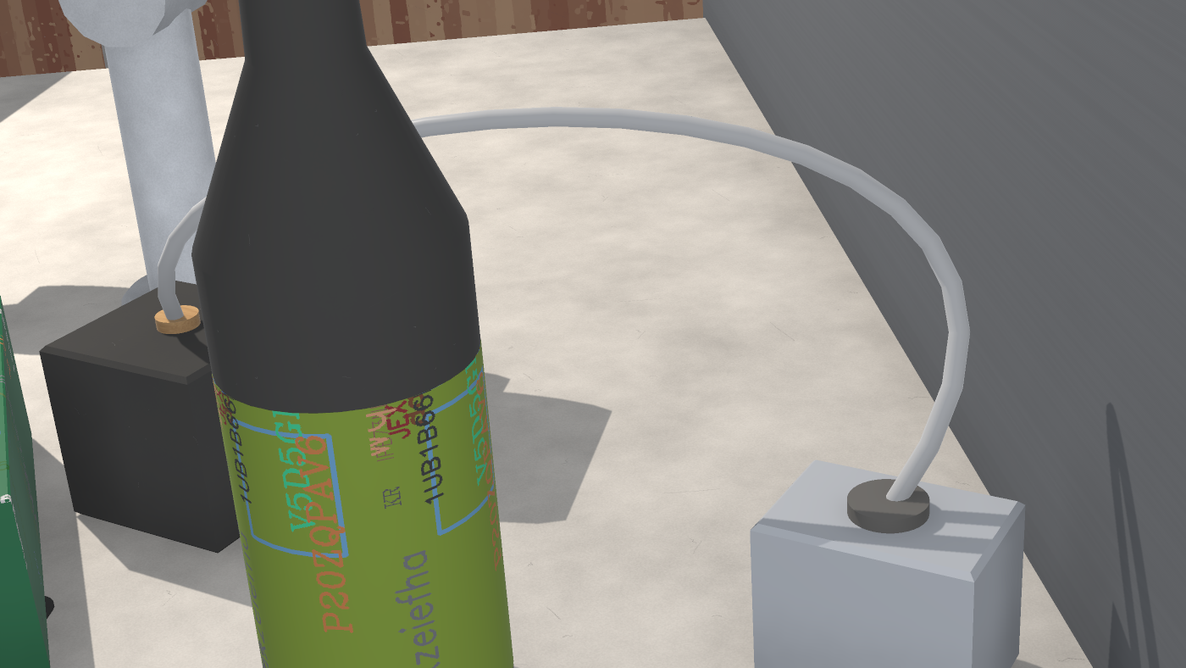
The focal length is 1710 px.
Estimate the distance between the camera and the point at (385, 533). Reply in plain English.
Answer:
About 46.7 cm from the camera.
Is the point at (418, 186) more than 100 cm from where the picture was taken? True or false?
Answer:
False.
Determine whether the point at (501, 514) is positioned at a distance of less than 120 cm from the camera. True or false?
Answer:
True.
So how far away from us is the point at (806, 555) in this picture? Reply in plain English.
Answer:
The point at (806, 555) sits about 54.7 cm away.
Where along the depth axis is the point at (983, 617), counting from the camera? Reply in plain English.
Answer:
Maybe 53.4 cm.
